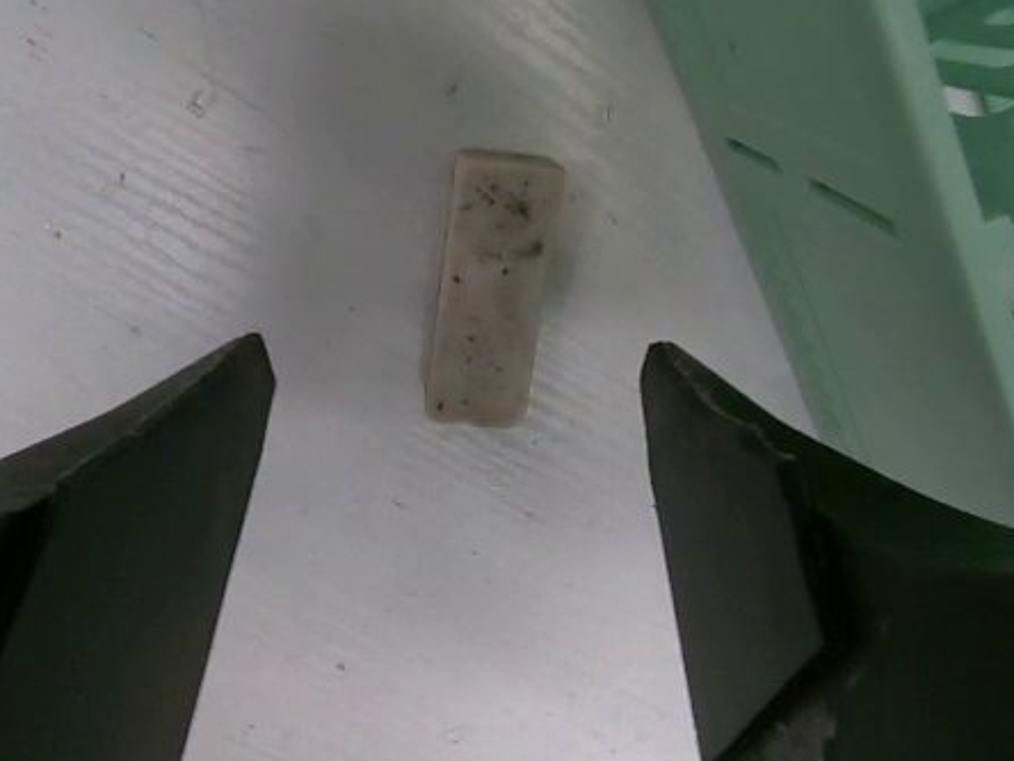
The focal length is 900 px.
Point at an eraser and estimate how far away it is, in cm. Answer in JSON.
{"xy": [492, 286], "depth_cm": 17.2}
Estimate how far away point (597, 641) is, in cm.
21.2
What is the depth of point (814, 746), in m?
0.076
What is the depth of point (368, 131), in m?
0.171
